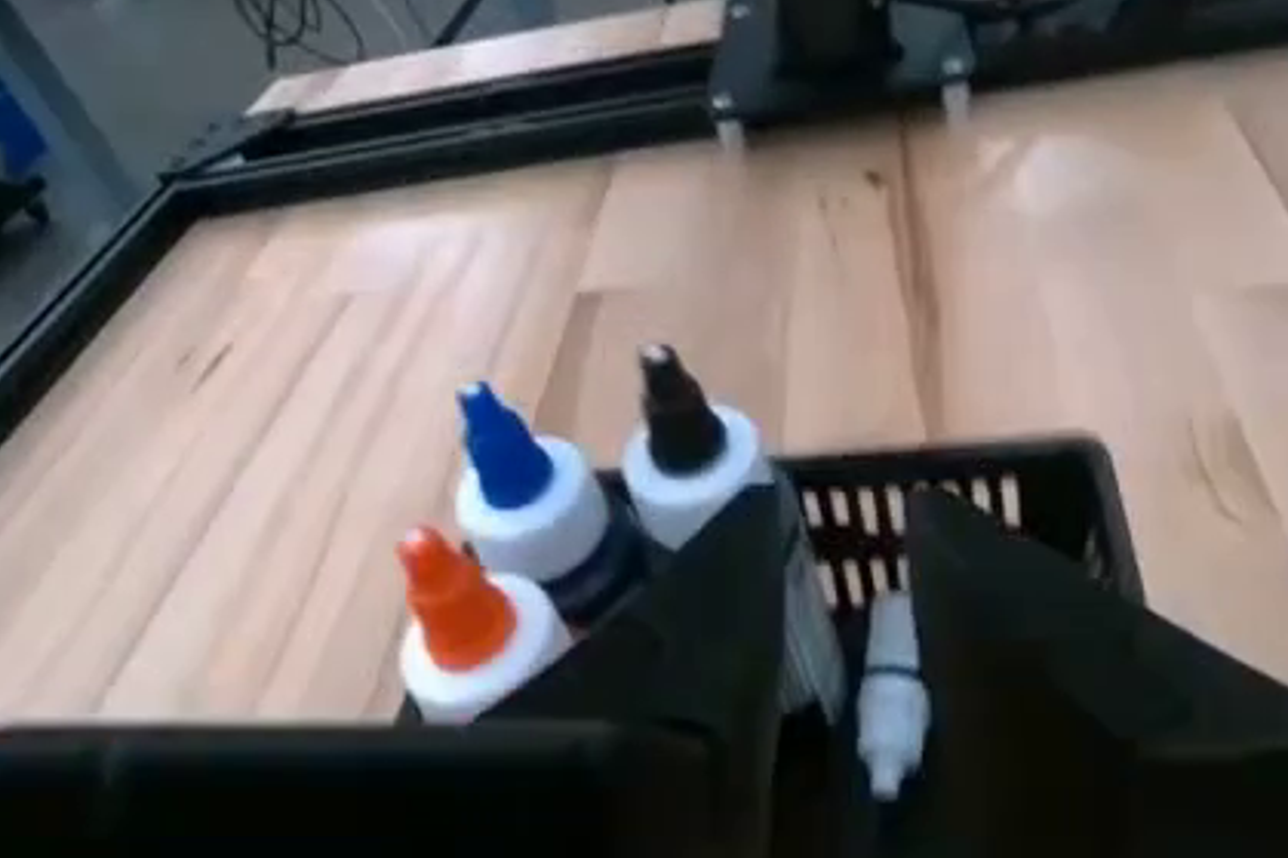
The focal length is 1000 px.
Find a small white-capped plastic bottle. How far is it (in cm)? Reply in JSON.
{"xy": [889, 696], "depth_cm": 22.9}
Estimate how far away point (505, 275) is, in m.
0.437
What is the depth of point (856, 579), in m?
0.254
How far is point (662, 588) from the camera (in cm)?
7.9
